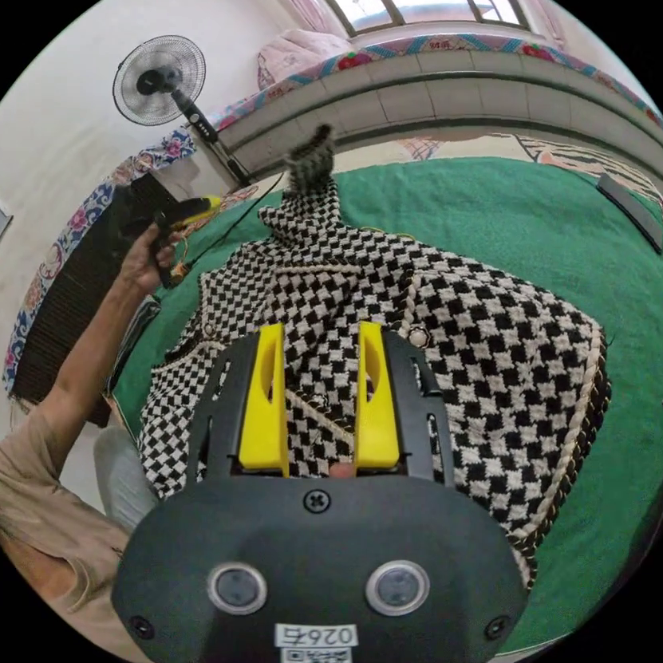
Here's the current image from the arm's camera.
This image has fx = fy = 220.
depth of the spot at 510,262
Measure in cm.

23.2 centimetres

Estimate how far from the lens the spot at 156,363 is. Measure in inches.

20.1 inches

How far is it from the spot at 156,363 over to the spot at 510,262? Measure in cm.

79.4 centimetres

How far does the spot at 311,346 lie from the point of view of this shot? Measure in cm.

28.6 centimetres

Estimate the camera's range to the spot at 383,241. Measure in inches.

12.2 inches

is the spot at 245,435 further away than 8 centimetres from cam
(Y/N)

N

